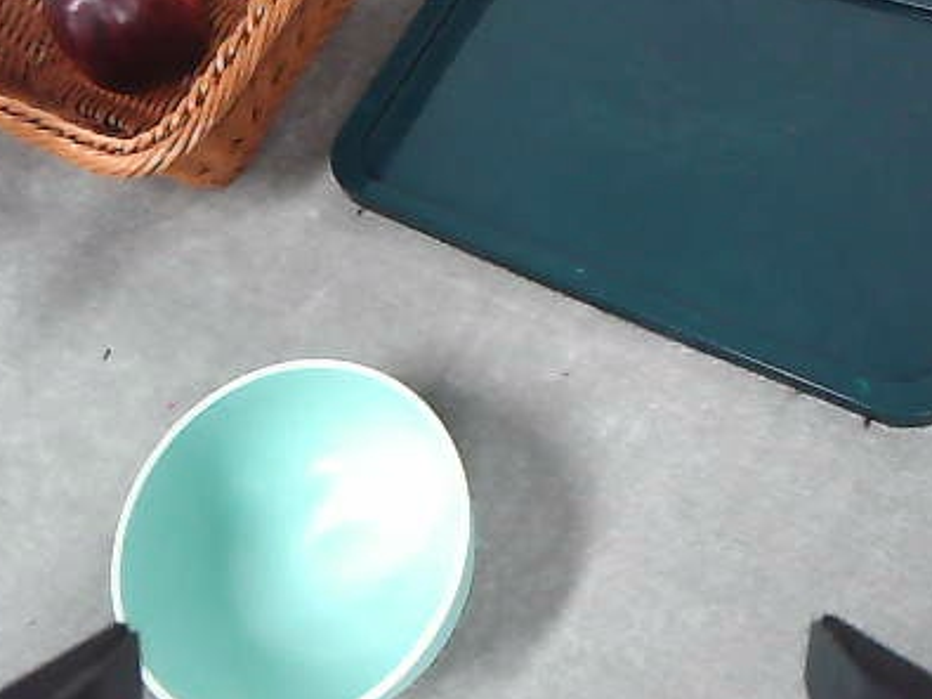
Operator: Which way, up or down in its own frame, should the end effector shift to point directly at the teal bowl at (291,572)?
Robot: down
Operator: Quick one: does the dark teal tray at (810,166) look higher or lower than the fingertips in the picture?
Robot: higher
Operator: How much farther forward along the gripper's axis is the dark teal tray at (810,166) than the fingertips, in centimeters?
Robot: approximately 28.7 cm
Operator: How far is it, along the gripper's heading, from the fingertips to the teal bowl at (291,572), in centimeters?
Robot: approximately 23.4 cm
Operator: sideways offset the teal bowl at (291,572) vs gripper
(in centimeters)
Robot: left: 6.7 cm
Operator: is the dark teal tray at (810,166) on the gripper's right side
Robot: yes
